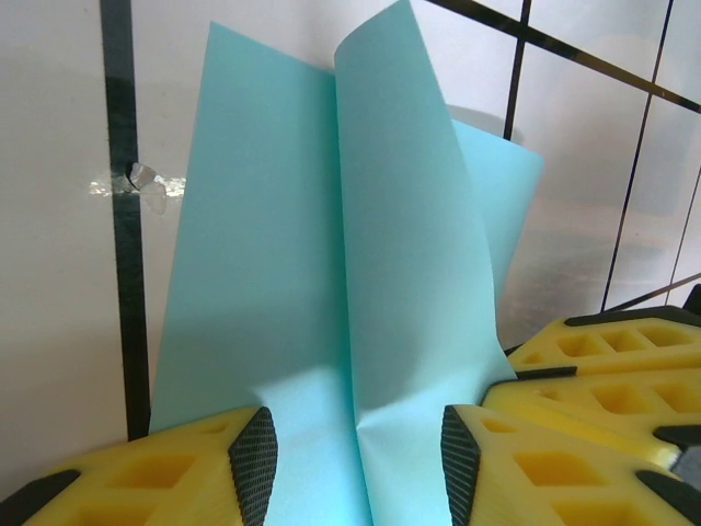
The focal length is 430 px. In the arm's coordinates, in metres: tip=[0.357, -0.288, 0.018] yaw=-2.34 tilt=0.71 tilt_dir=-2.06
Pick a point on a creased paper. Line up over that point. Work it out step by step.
Creased paper: at (329, 241)
Where the gripper would land: (323, 400)
Error right in the image ≈ 0.002 m
Error up in the image ≈ 0.038 m
Image right, in the arm's axes = (cos(yaw), sin(yaw)) = (cos(-2.34), sin(-2.34)) = (-0.696, -0.718)
Image up, in the arm's axes = (-sin(yaw), cos(yaw)) = (0.718, -0.696)
Move = error right × image right + error up × image up = 0.002 × (-0.696, -0.718) + 0.038 × (0.718, -0.696) = (0.026, -0.028) m
New position = tip + move = (0.357, -0.288) + (0.026, -0.028) = (0.383, -0.316) m
Distance to move = √(0.026² + (-0.028)²) = 0.038 m
Lined up to begin with (within 0.02 m)? 0.038 ≥ 0.02, so no
